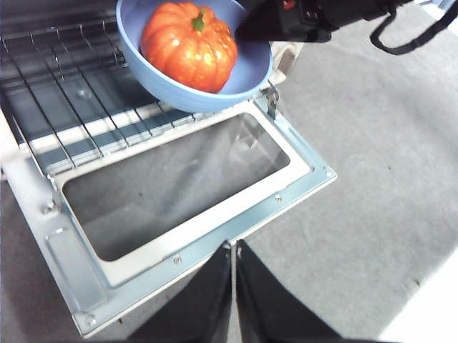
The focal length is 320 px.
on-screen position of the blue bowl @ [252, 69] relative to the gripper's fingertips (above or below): above
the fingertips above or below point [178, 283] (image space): above
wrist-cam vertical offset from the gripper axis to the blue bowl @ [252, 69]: 5.4 cm up
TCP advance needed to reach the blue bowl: 23.3 cm
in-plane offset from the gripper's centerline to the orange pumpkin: 3.9 cm to the left, 7.8 cm up
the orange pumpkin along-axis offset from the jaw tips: 17.8 cm
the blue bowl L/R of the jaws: right
